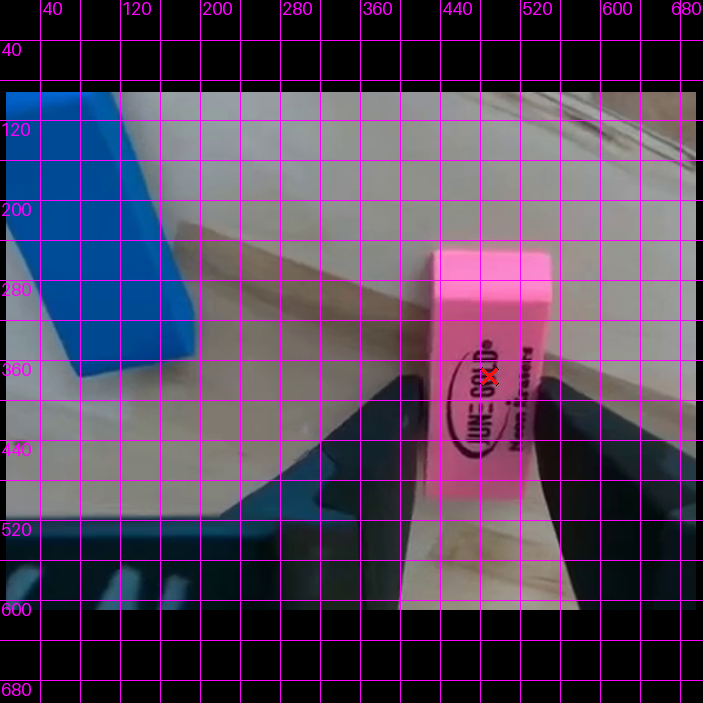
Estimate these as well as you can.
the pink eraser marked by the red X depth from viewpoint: 9.4 centimeters
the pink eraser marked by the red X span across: 2.0 centimeters
